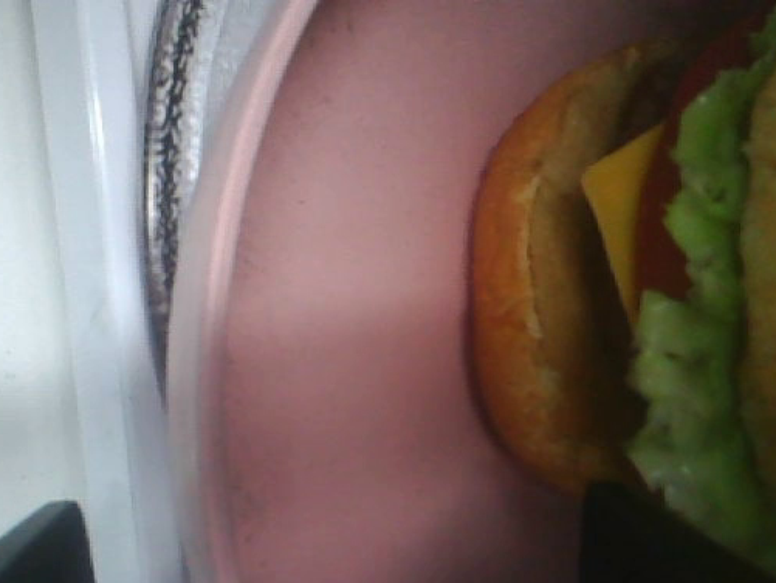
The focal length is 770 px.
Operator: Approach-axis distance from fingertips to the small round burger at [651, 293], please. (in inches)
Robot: 0.6 in ahead.
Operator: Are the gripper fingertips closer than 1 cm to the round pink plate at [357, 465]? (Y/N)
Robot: N
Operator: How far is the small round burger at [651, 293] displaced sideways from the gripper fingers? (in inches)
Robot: 2.0 in to the right to line up with the small round burger at [651, 293].
